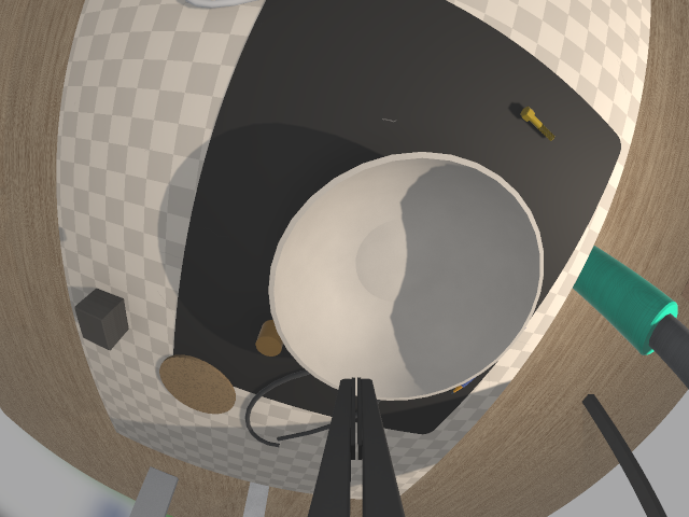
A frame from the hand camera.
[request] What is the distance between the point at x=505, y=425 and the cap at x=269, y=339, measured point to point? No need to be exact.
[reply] about 68 inches
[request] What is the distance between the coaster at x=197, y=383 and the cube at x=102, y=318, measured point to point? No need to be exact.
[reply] about 5 inches
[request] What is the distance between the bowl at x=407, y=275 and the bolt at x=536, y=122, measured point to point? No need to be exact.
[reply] about 6 inches
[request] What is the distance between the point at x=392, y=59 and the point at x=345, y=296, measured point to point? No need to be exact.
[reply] about 7 inches
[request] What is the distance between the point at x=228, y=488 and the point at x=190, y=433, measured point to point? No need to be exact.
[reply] about 86 inches
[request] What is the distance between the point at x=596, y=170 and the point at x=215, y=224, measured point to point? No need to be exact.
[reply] about 12 inches
